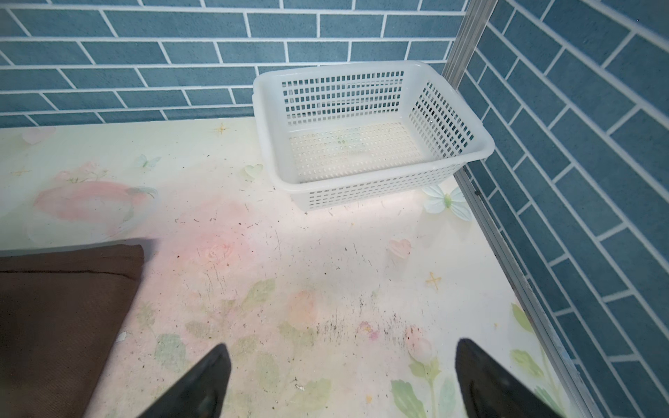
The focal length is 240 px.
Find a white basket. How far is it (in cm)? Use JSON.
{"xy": [368, 129], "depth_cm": 52.2}
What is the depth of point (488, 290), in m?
0.358
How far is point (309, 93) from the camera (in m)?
0.462
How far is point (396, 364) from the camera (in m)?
0.298
